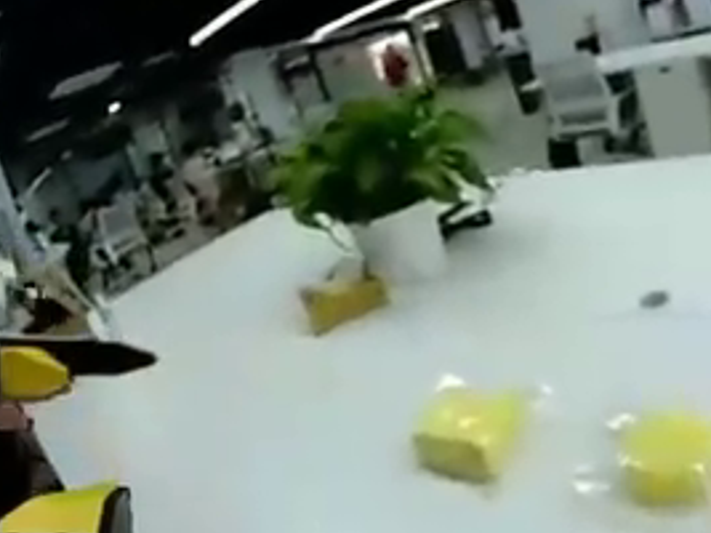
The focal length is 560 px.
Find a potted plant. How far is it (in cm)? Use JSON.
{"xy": [379, 174], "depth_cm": 81.3}
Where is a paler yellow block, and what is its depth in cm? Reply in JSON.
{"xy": [669, 449], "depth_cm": 37.3}
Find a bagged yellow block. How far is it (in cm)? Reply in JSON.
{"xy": [467, 430], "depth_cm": 47.6}
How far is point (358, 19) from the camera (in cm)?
564.8
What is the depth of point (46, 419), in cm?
88.3
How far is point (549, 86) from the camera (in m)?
3.63
